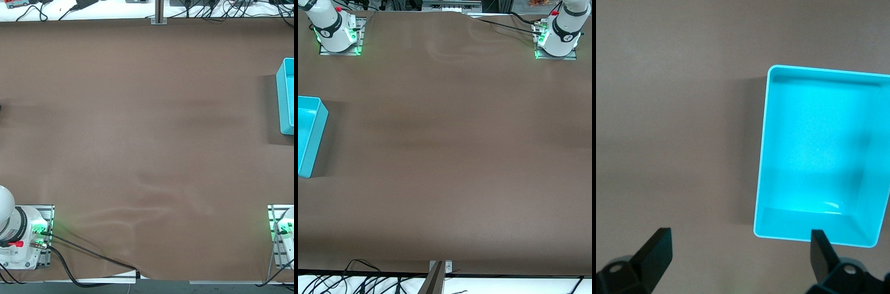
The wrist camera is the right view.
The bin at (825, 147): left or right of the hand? right
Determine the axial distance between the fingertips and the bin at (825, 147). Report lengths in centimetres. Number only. 31.0
